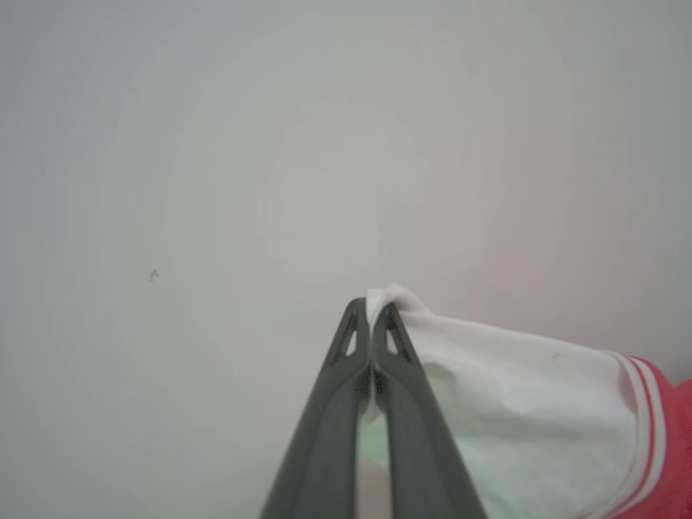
the depth at point x=210, y=166? Answer: 277 mm from the camera.
How long would a straight line from point x=462, y=267 to point x=449, y=102 be? Answer: Around 122 mm.
From the camera, how far is point x=383, y=131? Answer: It's about 244 mm away.
Distance from point x=443, y=112 to point x=210, y=166? Answer: 178 mm
If you stretched a string from point x=258, y=213 straight to point x=466, y=272, how long would it be? Answer: ~165 mm
